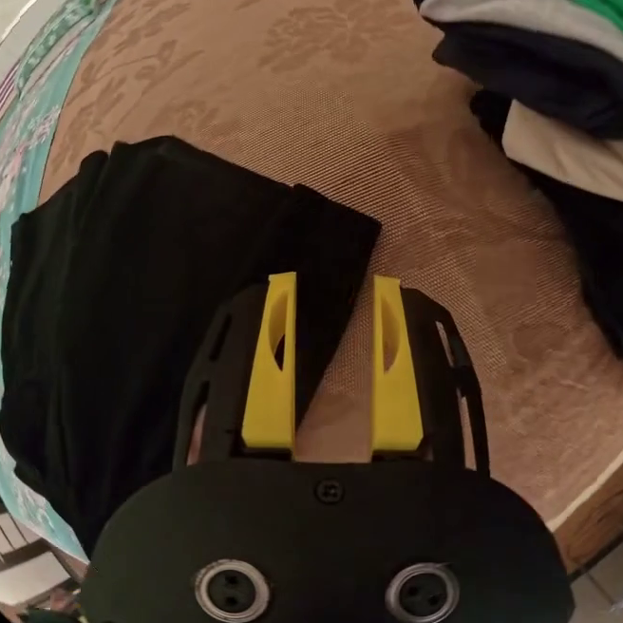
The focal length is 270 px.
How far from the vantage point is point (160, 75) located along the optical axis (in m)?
0.242

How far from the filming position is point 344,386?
6.89 inches

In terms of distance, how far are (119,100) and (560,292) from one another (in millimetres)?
574

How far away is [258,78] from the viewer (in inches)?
7.99

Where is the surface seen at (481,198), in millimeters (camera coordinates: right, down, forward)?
(123, -79, 158)

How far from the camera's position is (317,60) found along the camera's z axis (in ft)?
0.623

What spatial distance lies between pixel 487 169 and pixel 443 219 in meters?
0.061

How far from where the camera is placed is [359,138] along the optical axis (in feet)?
0.588

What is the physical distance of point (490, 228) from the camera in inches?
6.13

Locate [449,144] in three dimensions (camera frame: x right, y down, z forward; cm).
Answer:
(10.6, -12.7, 16.4)

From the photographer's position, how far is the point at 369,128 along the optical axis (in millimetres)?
177

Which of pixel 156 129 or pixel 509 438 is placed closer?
pixel 509 438

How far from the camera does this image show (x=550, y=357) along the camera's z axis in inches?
5.48

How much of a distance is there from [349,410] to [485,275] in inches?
5.07

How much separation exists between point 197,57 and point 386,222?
13.16 inches

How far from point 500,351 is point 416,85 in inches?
8.96

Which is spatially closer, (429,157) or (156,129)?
(429,157)

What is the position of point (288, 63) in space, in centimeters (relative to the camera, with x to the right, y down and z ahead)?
(-2.8, -24.7, 19.7)

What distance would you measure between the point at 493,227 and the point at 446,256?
0.044 metres

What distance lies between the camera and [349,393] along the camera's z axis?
6.84 inches
